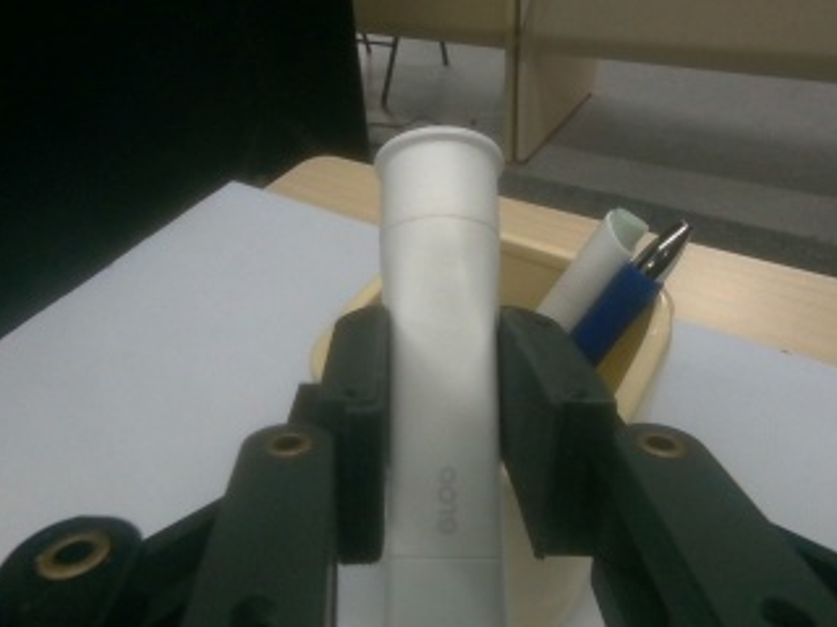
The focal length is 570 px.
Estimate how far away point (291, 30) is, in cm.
103.5
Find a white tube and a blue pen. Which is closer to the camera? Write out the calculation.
White tube: at (440, 163), depth ~ 9.1 cm
Blue pen: at (634, 288), depth ~ 15.5 cm
Comparison: 9.1 < 15.5
Answer: white tube
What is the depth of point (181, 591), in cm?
6.4
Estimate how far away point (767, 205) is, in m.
1.441
